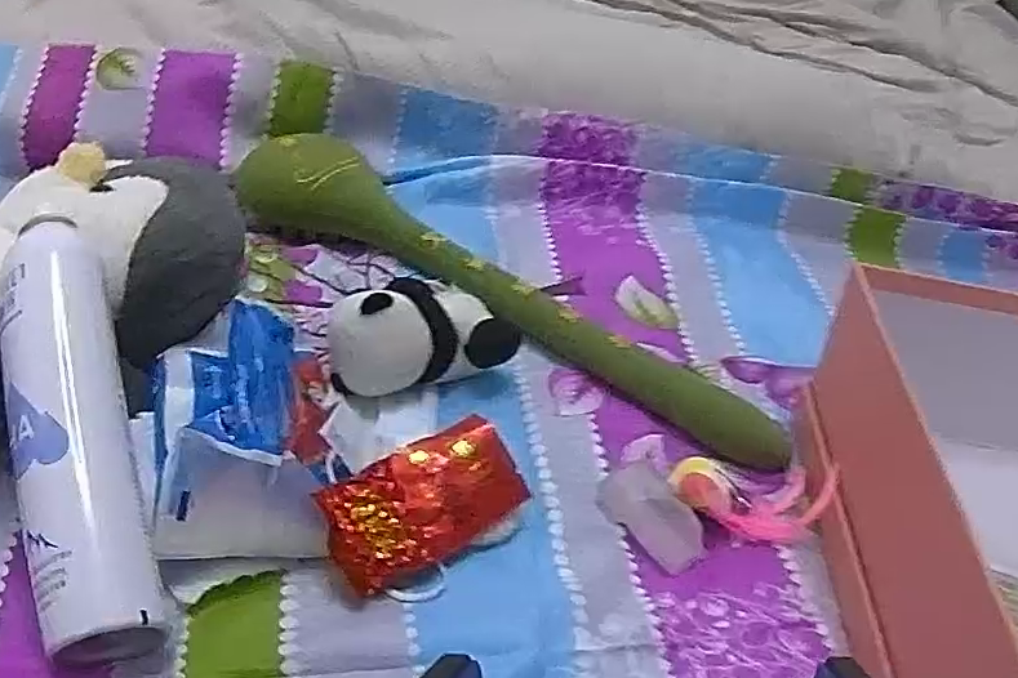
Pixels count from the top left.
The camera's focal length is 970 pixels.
Say someone nudges the orange-rimmed box near [999, 432] straight toward the middle of the picture. Would it slide left or right?
(1) left (2) right
1
If a scanner read this picture from top to bottom, which of the red wrapper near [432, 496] or the panda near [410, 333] would get scanned first?
(1) the red wrapper (2) the panda
2
